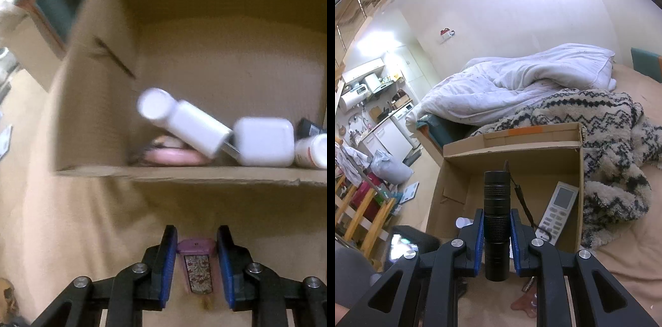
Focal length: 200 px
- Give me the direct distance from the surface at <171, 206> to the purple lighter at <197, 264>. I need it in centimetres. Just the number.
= 5.6
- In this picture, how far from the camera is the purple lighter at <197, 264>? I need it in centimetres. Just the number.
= 10.1
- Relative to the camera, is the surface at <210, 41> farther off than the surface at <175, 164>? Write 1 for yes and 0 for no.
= 1
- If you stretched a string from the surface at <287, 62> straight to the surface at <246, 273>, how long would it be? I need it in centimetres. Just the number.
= 18.7
